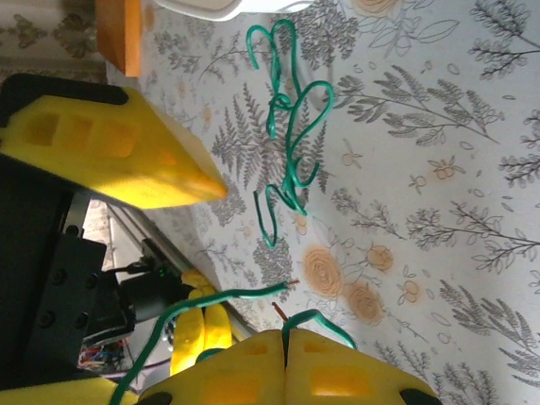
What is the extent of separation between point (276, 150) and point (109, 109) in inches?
7.54

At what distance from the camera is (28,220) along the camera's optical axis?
0.436 ft

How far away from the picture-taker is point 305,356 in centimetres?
7.4

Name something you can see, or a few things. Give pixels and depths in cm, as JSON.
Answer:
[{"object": "desk", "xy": [466, 171], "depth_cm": 17.7}]

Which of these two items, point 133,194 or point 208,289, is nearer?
point 133,194

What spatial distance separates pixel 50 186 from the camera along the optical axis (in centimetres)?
13.7

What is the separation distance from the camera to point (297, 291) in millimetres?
303

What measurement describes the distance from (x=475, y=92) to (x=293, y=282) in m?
0.196

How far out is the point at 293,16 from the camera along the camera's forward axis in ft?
0.817

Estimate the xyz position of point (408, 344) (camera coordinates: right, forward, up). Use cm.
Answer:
(8.6, 22.4, -8.8)

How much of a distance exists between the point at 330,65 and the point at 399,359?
19.1 cm

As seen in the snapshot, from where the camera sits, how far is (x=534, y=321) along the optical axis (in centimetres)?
16.4

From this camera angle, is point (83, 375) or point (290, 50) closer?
point (83, 375)

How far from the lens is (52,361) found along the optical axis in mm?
139

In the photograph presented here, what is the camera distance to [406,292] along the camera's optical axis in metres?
0.218

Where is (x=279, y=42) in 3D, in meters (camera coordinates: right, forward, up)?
(0.007, 0.264, 0.114)

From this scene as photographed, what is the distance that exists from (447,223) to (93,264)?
0.171 m
